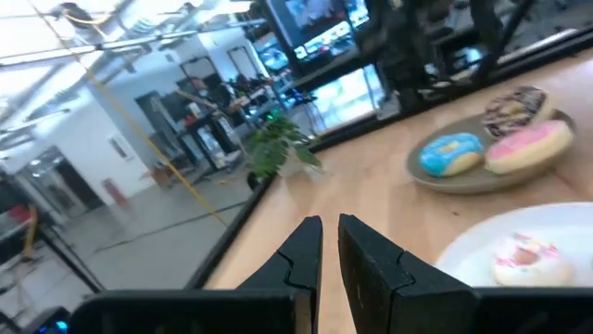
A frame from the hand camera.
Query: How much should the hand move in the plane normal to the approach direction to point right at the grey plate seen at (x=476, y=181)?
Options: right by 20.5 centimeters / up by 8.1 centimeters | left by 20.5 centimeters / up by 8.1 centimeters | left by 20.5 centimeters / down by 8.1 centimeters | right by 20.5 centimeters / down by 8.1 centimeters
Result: right by 20.5 centimeters / down by 8.1 centimeters
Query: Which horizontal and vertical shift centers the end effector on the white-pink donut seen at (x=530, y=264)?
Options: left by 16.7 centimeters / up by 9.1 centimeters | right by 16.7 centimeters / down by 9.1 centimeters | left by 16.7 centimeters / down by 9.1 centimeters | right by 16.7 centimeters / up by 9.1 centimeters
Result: right by 16.7 centimeters / down by 9.1 centimeters
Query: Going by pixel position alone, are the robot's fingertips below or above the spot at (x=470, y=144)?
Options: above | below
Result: below
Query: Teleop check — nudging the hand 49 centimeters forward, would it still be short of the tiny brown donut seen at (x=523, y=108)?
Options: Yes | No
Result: No
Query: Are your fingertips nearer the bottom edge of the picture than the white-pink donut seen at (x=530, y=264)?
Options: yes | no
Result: no
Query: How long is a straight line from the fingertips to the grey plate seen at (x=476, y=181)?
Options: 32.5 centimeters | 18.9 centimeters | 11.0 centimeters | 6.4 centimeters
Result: 32.5 centimeters
